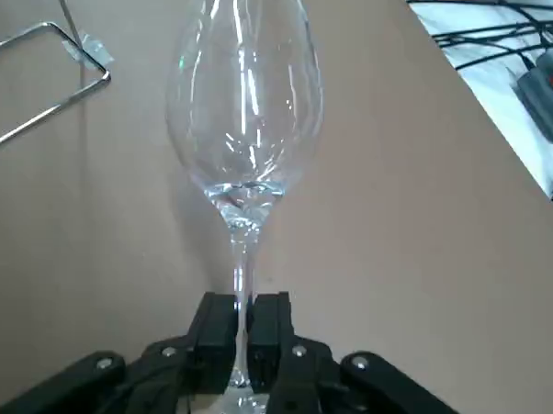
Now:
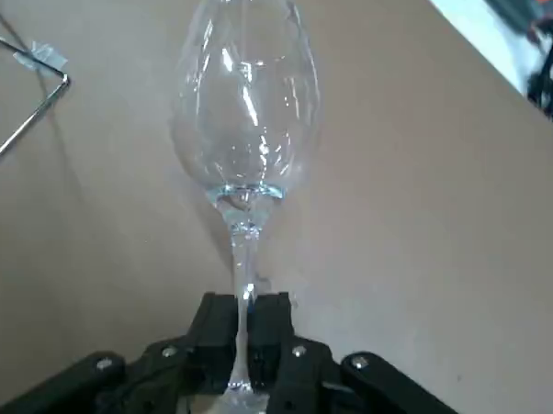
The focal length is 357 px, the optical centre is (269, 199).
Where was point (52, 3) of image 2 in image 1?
[114, 5]
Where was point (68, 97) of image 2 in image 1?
[104, 93]
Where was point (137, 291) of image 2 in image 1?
[121, 306]
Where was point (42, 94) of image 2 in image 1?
[79, 85]
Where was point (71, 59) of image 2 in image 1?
[117, 59]
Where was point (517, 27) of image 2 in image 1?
[550, 135]
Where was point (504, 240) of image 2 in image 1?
[513, 341]
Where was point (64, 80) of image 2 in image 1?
[105, 76]
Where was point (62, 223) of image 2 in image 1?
[62, 215]
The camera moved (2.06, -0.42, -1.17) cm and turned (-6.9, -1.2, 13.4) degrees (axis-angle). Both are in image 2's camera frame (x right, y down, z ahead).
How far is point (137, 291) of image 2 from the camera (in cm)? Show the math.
Match in image 1: (121, 306)
Lens distortion: small
Corrected for the turn = (121, 306) rotated by (6.9, 1.2, -13.4) degrees = (157, 289)
Disparity in x = 157 - 137 = 20 px
Pixels from centre = 157 - 269 = -112 px
Depth = (focal length * move right - pixels from centre * move ahead) / disparity = (357 * 2.06 - (-112) * (-1.17)) / 20 = (735.42 - 131.04) / 20 = 604.38 / 20 = 30.2 cm
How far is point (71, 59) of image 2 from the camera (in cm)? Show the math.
Match in image 1: (117, 59)
Lens distortion: small
Corrected for the turn = (117, 59) rotated by (6.9, 1.2, -13.4) degrees = (84, 50)
Disparity in x = 84 - 71 = 13 px
Pixels from centre = 84 - 269 = -185 px
Depth = (focal length * move right - pixels from centre * move ahead) / disparity = (357 * 2.06 - (-185) * (-1.17)) / 13 = (735.42 - 216.45) / 13 = 518.97 / 13 = 39.9 cm
